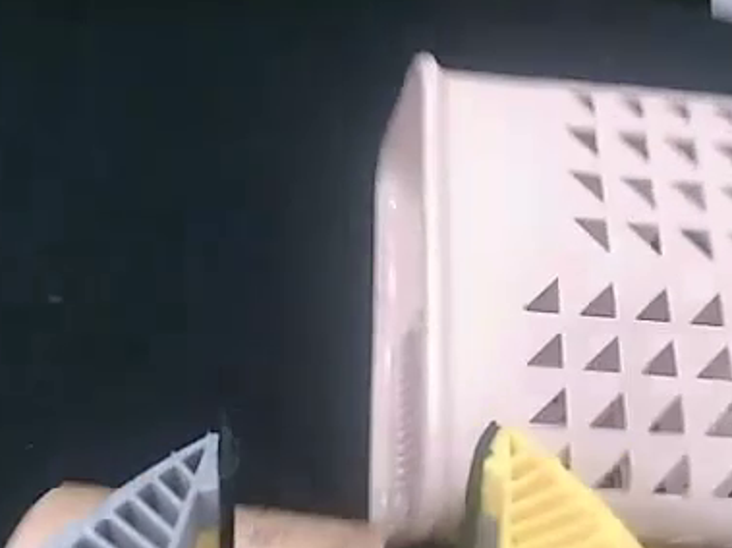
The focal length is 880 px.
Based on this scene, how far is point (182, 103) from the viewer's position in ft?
1.036

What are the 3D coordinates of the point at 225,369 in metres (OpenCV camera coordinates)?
(-0.045, 0.031, 0.278)

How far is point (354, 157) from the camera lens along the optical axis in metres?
0.320

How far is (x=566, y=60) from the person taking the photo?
361 mm

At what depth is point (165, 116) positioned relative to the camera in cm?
31.2

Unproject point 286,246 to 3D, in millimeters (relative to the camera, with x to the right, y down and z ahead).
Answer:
(-27, -10, 300)

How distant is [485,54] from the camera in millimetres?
353

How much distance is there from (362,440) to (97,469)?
3.23 inches

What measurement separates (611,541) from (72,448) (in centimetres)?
19.5

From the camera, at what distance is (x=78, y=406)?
265 mm

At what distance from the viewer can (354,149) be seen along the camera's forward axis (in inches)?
12.65

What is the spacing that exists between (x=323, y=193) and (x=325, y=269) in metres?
0.029

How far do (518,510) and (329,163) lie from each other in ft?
0.716

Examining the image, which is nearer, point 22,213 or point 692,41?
point 22,213

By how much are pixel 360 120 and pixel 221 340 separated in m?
0.100

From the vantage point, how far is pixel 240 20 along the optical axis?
1.100 feet

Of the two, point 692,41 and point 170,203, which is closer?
point 170,203

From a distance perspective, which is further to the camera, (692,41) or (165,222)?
(692,41)

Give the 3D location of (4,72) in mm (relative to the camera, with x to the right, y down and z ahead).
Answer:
(-127, -71, 308)

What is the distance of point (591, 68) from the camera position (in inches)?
14.26

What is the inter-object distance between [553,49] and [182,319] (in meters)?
0.188
